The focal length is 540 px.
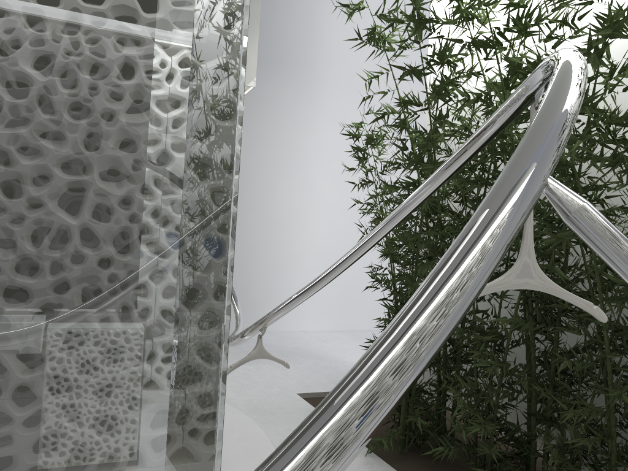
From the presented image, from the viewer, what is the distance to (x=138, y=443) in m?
1.36

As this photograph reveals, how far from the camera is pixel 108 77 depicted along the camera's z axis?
1.32 meters

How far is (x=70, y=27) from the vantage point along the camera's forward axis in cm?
129

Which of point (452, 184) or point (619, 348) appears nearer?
point (619, 348)

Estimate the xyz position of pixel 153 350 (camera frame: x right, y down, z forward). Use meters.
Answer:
(-0.41, 0.29, 1.37)

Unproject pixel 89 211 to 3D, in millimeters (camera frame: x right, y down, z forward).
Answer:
(-540, -57, 1307)

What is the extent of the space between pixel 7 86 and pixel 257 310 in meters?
7.64

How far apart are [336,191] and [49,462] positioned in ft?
26.6

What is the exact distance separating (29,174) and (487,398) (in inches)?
119

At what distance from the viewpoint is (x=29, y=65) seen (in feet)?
4.11

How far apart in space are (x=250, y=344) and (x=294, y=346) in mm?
618

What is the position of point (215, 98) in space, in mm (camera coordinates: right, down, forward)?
(-258, -359, 1423)

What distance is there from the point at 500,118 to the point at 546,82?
1.04 feet

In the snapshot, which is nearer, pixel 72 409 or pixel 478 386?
pixel 72 409

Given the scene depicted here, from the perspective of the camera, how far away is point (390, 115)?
379 inches

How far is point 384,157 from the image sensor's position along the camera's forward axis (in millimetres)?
9597

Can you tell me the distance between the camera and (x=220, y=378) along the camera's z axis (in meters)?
1.44

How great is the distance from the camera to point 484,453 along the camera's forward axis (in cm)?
337

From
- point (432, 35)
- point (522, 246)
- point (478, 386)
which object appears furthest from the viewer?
point (432, 35)

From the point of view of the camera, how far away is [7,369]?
124 cm

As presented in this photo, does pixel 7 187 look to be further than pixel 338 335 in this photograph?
No

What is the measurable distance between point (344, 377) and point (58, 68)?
1.10m

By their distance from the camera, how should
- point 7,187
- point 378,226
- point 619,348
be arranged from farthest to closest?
point 619,348, point 378,226, point 7,187
